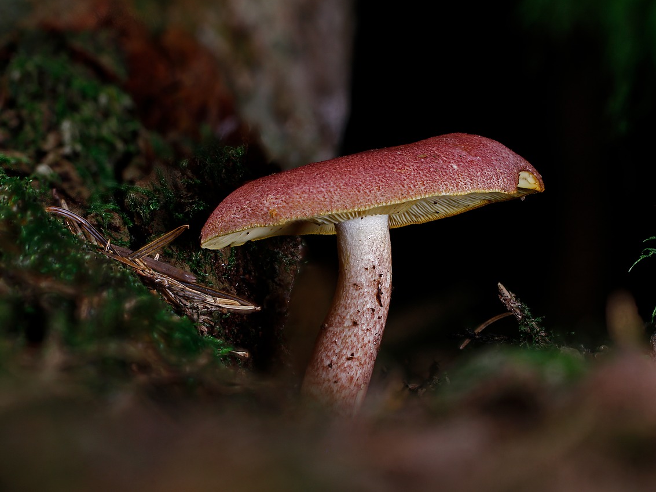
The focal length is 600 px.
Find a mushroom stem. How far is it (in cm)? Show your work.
Pixel: (354, 317)
Endpoints: (333, 410), (374, 216)
Size in the image = √((374 − 333)² + (410 − 216)²) = 198 px
Physical size ≈ 5.0 cm
Distance = focal length × physical size ÷ size in the image = 600 × 5.0 ÷ 198 = 15.2 cm
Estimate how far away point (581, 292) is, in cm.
20.9
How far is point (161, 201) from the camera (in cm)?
15.4
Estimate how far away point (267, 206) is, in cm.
12.2
